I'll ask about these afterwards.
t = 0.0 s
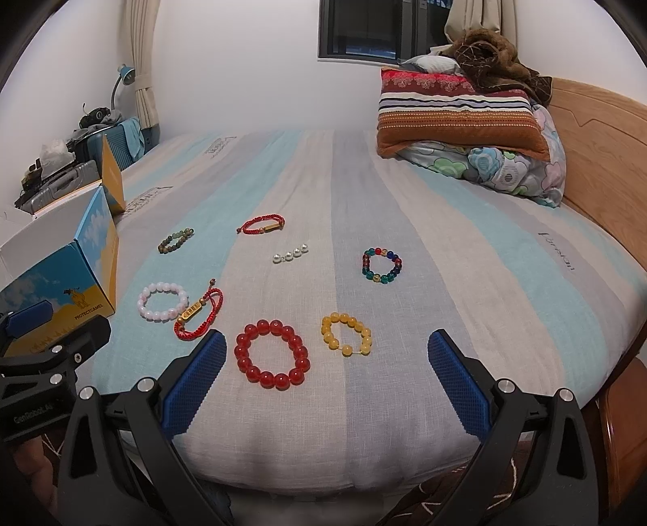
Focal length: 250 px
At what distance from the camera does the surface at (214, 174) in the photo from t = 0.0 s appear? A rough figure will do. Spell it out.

sixty-eight centimetres

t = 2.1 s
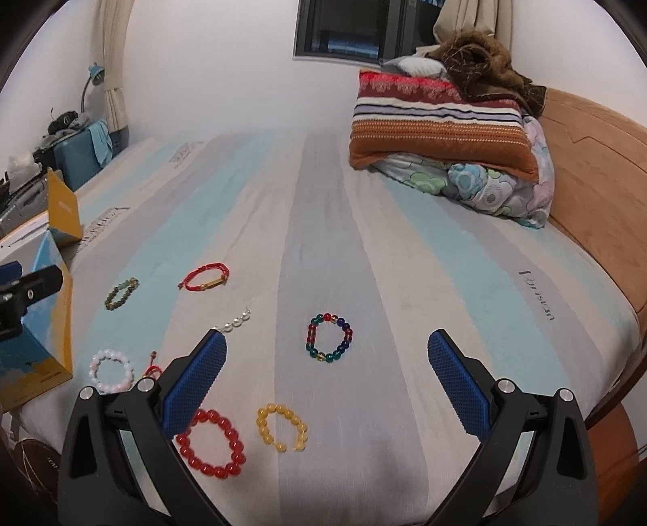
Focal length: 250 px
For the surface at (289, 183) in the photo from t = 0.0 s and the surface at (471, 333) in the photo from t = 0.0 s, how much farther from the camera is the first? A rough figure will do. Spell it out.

thirty-five centimetres

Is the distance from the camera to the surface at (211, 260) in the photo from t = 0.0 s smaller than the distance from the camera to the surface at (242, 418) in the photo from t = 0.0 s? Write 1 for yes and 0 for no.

0

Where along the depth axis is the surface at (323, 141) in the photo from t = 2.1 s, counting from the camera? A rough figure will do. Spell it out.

one hundred two centimetres

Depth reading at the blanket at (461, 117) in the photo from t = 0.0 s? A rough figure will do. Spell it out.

sixty-six centimetres

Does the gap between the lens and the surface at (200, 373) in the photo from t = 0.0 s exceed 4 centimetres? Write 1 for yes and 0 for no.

1

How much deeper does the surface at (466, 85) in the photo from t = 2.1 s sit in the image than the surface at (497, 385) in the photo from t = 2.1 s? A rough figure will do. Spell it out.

fifty-three centimetres

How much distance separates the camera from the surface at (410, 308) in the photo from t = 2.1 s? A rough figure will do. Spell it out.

thirty-five centimetres

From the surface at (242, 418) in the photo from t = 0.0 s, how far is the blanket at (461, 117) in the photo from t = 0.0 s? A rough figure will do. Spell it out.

ninety-five centimetres

